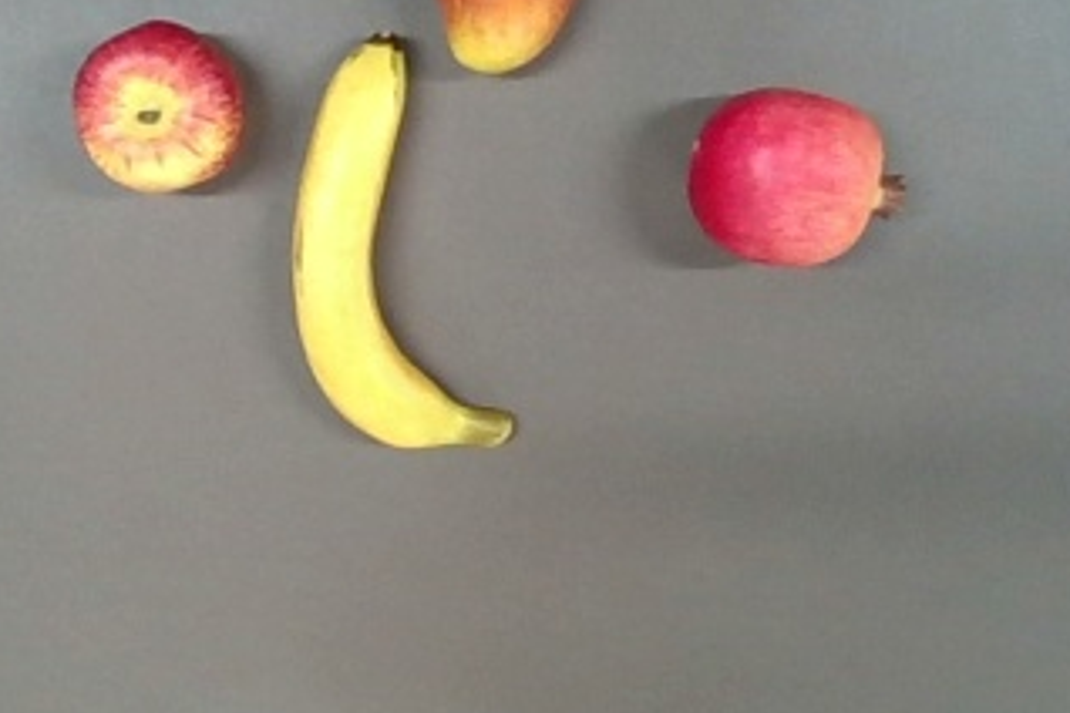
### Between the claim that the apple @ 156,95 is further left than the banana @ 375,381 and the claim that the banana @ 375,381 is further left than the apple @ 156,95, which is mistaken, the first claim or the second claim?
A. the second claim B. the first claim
A. the second claim

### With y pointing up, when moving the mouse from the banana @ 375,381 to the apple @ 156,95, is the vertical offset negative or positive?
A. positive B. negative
A. positive

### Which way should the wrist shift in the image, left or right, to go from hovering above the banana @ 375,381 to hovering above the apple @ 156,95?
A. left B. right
A. left

